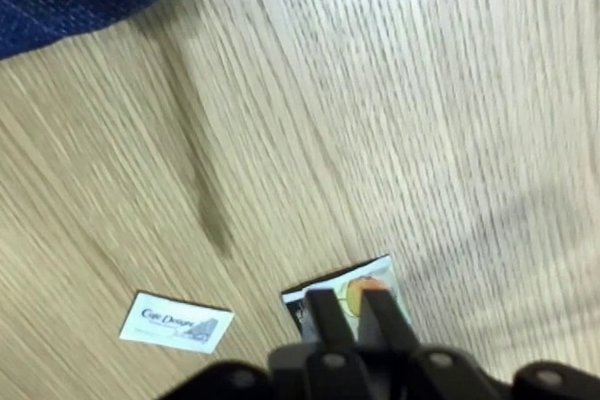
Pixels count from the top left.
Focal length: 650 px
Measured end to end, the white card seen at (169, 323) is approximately 6 cm.
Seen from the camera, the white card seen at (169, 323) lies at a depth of 38 cm.
